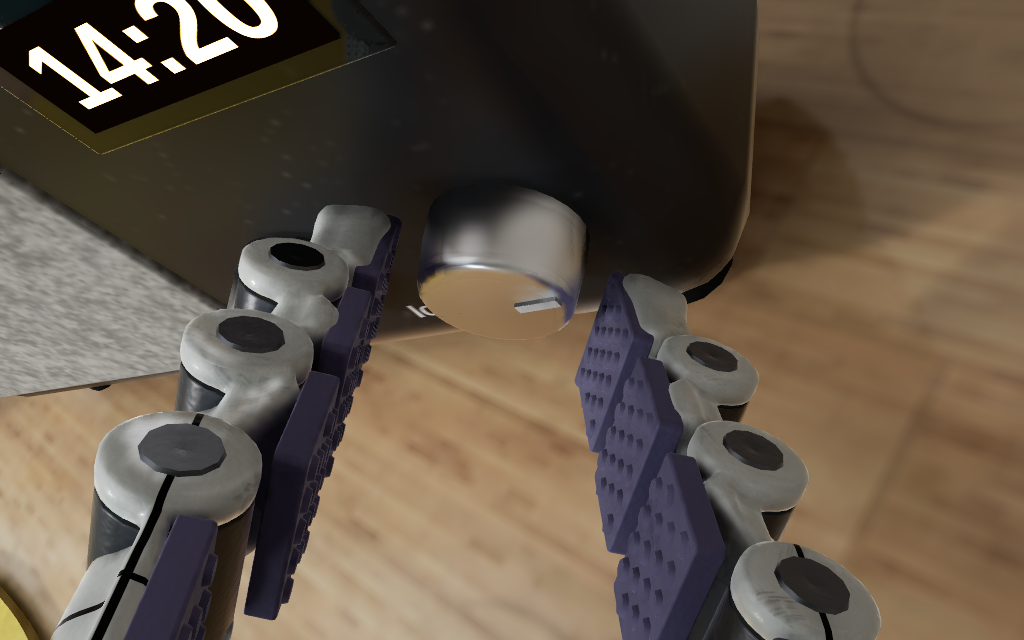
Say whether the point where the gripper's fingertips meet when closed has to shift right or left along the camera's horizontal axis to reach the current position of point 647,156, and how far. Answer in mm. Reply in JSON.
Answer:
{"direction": "right", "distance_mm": 25}

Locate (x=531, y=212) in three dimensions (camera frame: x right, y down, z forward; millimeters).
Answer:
(3, -17, 151)

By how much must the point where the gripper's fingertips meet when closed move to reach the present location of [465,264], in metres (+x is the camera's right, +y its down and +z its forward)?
(-0.004, -0.014, -0.001)

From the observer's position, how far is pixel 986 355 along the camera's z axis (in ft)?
0.550

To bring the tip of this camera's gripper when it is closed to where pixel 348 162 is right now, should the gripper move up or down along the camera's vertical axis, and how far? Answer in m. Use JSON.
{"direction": "up", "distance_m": 0.031}

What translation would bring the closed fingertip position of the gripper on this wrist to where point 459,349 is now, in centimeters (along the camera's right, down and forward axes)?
(-1.0, 0.2, 8.9)

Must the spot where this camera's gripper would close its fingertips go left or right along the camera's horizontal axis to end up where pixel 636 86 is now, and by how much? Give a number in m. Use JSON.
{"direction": "right", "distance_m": 0.022}

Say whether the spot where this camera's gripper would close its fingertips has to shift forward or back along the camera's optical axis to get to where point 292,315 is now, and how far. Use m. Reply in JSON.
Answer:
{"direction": "back", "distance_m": 0.027}

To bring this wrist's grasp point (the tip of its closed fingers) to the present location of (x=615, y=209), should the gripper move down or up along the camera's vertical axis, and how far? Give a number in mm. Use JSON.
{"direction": "up", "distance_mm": 24}

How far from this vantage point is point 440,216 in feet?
0.510

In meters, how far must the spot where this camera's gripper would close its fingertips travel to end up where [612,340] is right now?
0.019

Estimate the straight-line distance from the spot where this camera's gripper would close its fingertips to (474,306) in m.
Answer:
0.013

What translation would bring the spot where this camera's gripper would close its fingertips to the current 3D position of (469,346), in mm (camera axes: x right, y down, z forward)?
(-7, 1, 88)

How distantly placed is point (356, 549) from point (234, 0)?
0.455ft

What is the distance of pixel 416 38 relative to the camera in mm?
129

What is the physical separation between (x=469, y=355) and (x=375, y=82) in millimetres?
107

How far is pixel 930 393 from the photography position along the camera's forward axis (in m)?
0.170

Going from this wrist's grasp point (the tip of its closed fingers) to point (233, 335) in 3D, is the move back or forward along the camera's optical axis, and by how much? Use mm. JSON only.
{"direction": "back", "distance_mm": 39}

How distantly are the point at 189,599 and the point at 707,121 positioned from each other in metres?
0.119

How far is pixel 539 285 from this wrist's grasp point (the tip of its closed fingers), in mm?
13
